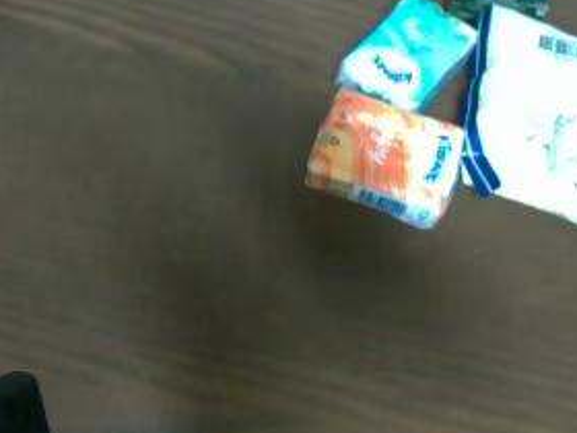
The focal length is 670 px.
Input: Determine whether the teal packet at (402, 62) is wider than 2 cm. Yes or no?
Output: yes
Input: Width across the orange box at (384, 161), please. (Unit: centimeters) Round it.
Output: approx. 7 cm
